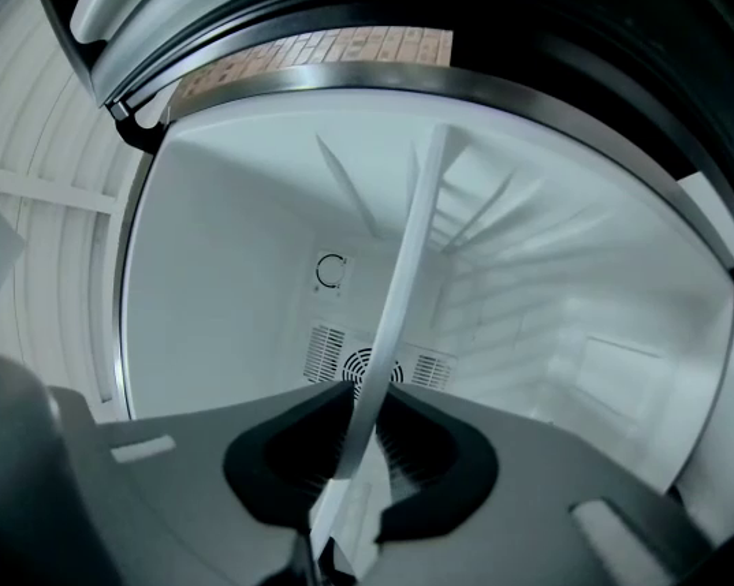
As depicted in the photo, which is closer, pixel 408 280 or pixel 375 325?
pixel 408 280

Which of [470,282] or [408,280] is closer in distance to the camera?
[408,280]

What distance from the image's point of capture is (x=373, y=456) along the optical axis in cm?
26.1

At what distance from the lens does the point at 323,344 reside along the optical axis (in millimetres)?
272

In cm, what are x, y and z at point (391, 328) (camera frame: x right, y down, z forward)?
(1.0, 1.4, 8.1)

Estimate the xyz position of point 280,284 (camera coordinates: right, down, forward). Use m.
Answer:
(-0.108, -0.010, 0.246)

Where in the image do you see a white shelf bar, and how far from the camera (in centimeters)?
(410, 254), 7.9 centimeters

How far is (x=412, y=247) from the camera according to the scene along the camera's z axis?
79 millimetres

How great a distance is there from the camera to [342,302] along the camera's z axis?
266 millimetres

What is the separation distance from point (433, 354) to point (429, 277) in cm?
9.8

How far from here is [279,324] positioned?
0.856 ft

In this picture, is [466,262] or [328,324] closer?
[466,262]

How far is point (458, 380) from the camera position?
250 mm

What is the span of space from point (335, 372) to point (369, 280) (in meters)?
0.13

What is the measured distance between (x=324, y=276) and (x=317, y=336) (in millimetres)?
83

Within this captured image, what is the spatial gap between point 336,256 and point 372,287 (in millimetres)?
63

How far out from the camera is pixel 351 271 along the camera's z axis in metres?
0.26

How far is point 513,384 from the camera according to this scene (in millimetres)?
237

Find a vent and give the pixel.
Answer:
(369, 368)
